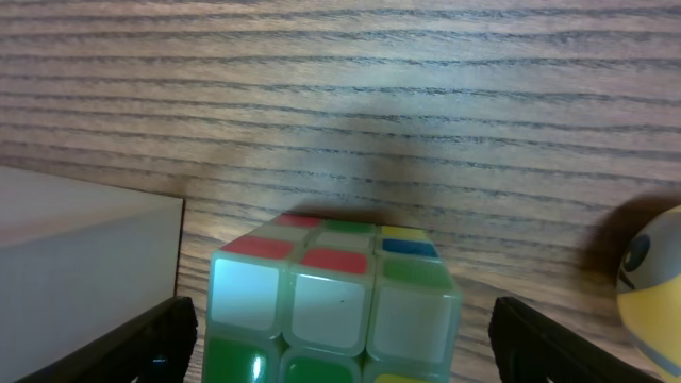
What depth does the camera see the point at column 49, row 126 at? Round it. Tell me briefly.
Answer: The point at column 49, row 126 sits 14 cm from the camera.
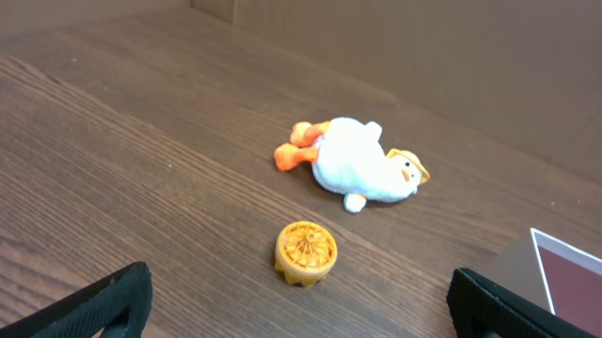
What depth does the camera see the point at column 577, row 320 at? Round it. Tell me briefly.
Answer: The point at column 577, row 320 sits 26 cm from the camera.
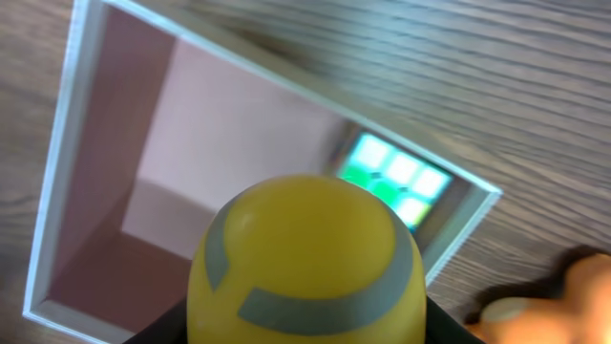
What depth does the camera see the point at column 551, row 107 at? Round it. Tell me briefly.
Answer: The point at column 551, row 107 sits 21 cm from the camera.
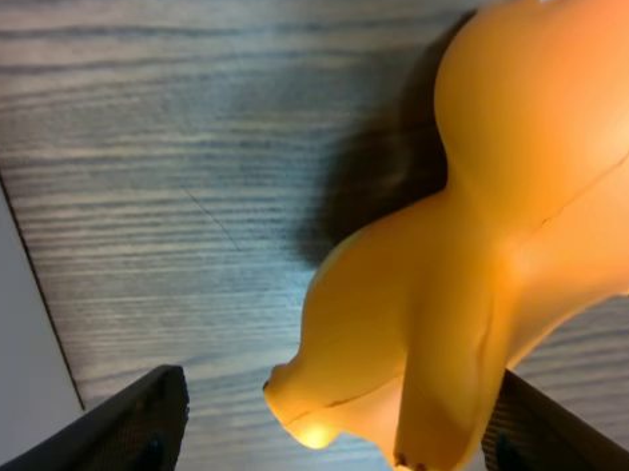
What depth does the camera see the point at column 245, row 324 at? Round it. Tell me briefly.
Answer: The point at column 245, row 324 sits 18 cm from the camera.
